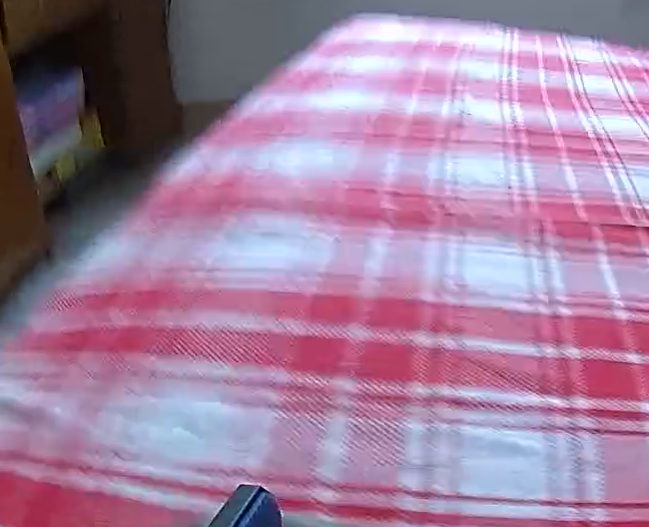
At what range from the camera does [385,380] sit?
0.289 meters

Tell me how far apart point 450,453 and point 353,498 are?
0.156 ft

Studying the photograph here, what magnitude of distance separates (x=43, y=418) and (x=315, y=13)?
1.581m

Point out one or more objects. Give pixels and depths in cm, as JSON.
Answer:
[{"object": "red-and-white plaid bedspread", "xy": [592, 285], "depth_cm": 34.1}]

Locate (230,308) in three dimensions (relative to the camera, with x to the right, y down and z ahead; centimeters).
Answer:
(-5.4, 2.5, 34.6)

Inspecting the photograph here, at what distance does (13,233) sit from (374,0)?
1093 millimetres

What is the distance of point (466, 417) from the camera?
267mm

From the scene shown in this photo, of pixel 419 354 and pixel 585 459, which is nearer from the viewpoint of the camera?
pixel 585 459

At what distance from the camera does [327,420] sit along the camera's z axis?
272mm

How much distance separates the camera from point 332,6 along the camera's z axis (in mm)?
1635

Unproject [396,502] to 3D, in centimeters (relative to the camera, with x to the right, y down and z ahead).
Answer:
(2.6, 9.5, 23.2)

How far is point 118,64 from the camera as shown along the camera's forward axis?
155.6 cm

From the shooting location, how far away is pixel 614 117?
582 mm

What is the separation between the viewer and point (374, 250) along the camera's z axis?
386 mm

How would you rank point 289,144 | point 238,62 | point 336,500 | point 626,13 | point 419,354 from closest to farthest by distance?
point 336,500 < point 419,354 < point 289,144 < point 626,13 < point 238,62

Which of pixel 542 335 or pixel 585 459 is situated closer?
pixel 585 459

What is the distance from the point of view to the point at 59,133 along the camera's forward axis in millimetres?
1436

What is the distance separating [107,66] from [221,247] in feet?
4.513
